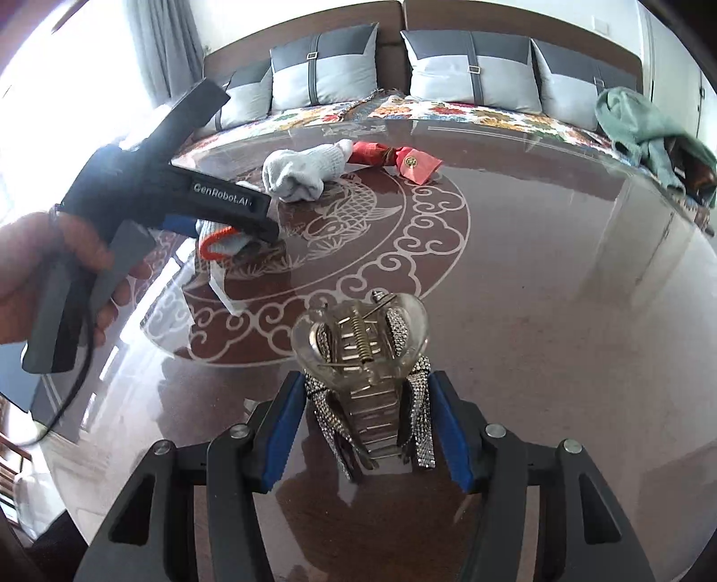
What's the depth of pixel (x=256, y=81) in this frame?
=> Roughly 0.995 m.
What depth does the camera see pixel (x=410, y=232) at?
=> Roughly 0.203 m.
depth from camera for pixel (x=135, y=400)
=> Roughly 0.137 m.
